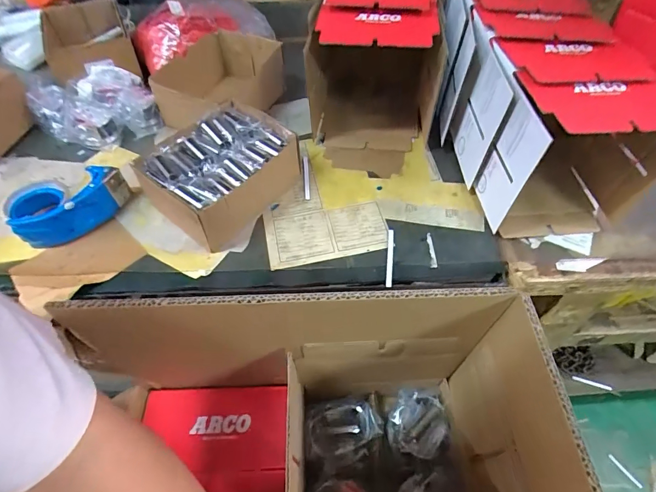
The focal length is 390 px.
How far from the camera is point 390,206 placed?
1.929ft

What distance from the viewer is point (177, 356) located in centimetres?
38.3

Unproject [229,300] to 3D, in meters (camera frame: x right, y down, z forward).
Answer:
(-0.076, 0.042, 0.297)

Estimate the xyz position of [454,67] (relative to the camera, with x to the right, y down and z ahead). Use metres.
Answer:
(0.197, -0.277, 0.600)

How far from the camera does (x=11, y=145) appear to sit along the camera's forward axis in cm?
69.4

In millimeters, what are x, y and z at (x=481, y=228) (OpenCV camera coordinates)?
(221, -25, 558)

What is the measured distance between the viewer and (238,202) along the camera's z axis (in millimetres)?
523

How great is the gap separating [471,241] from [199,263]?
15.17 inches

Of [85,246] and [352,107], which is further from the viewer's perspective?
[352,107]

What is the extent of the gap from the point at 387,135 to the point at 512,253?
291 mm

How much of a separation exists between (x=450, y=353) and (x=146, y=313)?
289 millimetres

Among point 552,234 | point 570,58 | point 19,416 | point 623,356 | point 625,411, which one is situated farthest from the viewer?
point 625,411

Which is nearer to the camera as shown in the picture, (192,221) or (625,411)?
(192,221)

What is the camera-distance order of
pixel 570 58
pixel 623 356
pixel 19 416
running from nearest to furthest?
1. pixel 19 416
2. pixel 570 58
3. pixel 623 356

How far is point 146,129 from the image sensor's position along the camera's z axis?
28.10 inches

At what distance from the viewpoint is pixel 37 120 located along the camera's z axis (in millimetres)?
690

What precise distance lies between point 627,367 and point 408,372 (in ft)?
3.00

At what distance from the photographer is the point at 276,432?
432 mm

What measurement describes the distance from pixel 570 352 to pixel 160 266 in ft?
3.33

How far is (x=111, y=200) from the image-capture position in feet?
1.84

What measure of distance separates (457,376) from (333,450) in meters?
0.17

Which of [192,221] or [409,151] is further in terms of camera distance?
[409,151]

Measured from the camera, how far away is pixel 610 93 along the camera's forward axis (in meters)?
0.45
